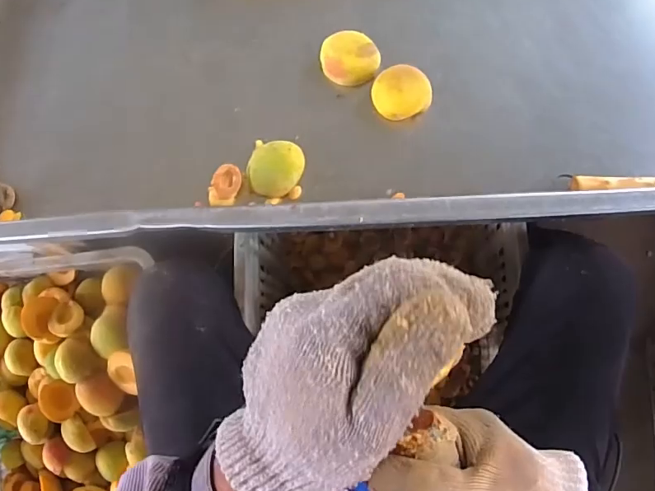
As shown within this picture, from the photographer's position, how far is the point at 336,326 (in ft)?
0.610

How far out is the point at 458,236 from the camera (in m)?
0.871

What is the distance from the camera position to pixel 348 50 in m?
0.497

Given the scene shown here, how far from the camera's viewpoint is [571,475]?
0.223 meters

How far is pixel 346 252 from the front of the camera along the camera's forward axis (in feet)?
2.843

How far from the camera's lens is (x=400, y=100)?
1.609 ft

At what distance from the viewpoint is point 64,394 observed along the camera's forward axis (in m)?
0.592

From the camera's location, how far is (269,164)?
497 millimetres

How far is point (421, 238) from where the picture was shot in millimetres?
871
